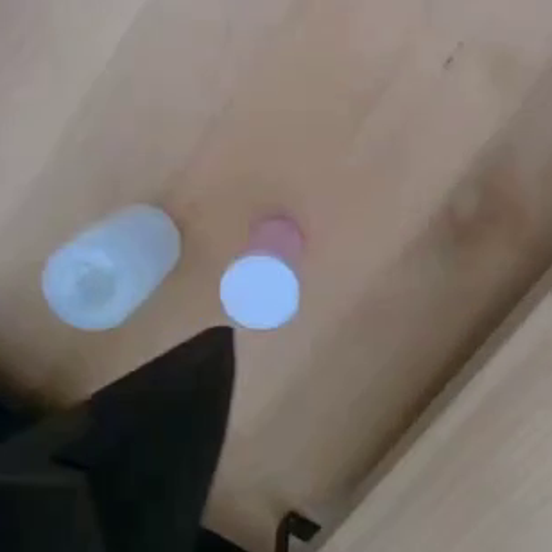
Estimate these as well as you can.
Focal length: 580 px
Operator: How much is the width of the white bottle at (x=106, y=269)?
A) 2.0 cm
B) 3.1 cm
Robot: B
Operator: Quick one: depth of the white bottle at (x=106, y=269)?
A) 19.5 cm
B) 10.2 cm
Robot: A
